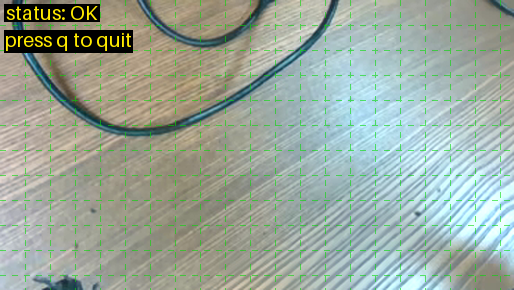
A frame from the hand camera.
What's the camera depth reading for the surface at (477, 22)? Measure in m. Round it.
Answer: 0.46 metres.
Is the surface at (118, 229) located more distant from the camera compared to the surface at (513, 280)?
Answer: No.
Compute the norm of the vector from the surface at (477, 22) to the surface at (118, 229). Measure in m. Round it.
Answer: 0.41 metres.
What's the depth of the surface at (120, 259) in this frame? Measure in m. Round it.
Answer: 0.31 metres.
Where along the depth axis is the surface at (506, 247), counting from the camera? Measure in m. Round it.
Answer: 0.43 metres.
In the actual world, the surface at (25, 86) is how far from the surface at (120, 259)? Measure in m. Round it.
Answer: 0.13 metres.
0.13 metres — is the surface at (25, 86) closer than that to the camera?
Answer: No.
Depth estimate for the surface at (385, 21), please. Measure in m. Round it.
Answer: 0.42 metres.
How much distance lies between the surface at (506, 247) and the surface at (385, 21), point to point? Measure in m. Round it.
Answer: 0.26 metres.
